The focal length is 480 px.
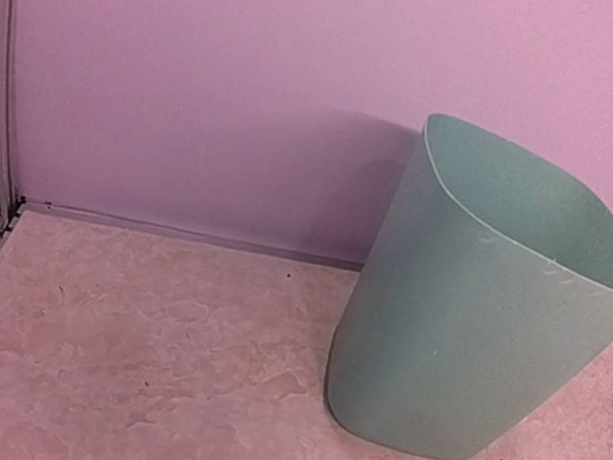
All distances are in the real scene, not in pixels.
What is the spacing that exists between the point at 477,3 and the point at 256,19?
0.772 ft

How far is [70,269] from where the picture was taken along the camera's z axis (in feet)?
1.552

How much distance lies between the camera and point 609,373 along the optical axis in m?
0.630

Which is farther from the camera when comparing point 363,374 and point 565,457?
point 565,457

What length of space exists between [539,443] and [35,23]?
73.6 cm

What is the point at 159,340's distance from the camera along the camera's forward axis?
44.2 centimetres

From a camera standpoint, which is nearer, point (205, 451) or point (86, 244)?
point (205, 451)

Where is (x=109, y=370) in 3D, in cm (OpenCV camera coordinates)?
(-18.0, 12.7, 39.6)

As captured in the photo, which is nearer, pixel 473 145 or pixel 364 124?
pixel 473 145

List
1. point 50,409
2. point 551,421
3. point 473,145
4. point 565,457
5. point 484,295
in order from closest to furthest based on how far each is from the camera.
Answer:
point 484,295, point 50,409, point 473,145, point 565,457, point 551,421

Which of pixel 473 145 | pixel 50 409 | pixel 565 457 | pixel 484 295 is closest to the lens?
pixel 484 295

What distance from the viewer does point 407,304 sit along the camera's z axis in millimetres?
327

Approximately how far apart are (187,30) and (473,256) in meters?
0.355

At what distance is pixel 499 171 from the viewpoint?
44.4 cm

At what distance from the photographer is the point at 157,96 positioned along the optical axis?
0.488 m

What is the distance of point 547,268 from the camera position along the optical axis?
262 millimetres

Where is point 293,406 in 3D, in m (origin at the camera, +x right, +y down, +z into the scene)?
(-0.011, 0.168, 0.431)

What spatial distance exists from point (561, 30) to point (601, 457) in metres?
0.530

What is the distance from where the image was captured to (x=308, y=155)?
1.811 feet

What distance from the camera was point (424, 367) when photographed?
1.115 feet

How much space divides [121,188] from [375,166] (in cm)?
31.2

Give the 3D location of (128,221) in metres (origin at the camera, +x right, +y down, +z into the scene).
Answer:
(-0.224, -0.013, 0.570)

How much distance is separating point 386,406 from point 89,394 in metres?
0.260
